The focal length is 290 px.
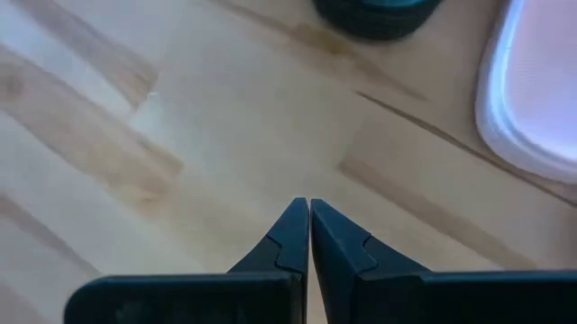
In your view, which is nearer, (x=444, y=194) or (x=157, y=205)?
(x=444, y=194)

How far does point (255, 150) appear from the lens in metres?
0.179

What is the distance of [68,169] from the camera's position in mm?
203

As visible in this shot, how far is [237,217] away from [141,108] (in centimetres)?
10.0

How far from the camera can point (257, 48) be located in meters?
0.186

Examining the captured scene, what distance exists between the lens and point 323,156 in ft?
0.560

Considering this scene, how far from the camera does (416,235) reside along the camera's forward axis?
15.7cm

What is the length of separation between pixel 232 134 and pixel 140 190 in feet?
0.235

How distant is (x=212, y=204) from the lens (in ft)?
0.591

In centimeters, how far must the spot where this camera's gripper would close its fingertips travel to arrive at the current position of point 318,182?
6.1

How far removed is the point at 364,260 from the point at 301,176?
11.1 cm

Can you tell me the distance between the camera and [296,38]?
182 mm

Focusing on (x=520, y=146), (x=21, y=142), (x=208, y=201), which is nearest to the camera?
(x=520, y=146)

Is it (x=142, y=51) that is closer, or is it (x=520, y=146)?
(x=520, y=146)

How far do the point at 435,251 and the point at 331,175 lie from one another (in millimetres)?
68

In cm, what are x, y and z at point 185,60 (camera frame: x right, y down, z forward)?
(-6.9, -6.8, 19.5)

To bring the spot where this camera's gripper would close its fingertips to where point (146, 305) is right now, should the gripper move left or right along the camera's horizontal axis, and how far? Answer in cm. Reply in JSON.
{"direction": "left", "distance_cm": 2.8}

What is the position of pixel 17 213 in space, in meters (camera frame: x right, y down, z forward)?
(-0.193, 0.036, 0.207)

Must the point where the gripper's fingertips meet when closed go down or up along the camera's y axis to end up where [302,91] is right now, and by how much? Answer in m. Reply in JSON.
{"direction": "up", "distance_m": 0.062}

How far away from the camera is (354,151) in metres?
0.168

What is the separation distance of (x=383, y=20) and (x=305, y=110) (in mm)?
70

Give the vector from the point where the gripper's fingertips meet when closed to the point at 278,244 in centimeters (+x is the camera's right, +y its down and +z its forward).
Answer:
(-1.3, 0.1, -3.9)

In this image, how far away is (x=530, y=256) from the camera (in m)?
0.146

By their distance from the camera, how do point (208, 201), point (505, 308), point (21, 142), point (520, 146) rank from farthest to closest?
point (21, 142)
point (208, 201)
point (520, 146)
point (505, 308)

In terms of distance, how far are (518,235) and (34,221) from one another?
300 mm

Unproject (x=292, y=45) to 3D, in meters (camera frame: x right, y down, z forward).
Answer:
(0.003, -0.073, 0.182)

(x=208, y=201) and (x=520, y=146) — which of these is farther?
(x=208, y=201)
